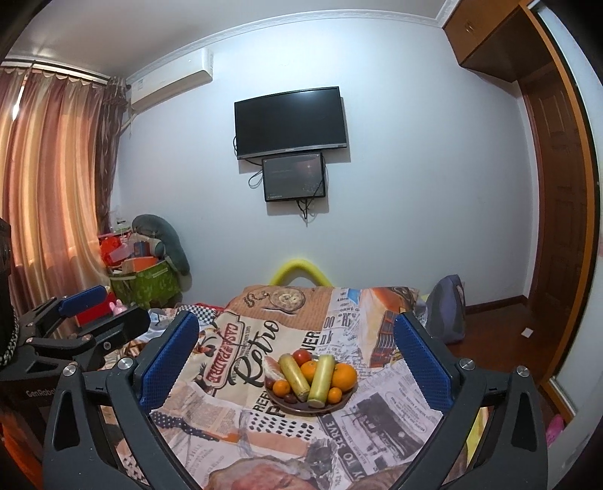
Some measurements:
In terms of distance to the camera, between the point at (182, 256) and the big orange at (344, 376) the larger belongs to the point at (182, 256).
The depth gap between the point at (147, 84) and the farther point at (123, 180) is 37 centimetres.
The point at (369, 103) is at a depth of 128 centimetres.
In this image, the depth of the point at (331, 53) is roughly 122 centimetres.
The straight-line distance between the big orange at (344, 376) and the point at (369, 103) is 156 centimetres.
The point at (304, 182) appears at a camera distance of 140 centimetres.
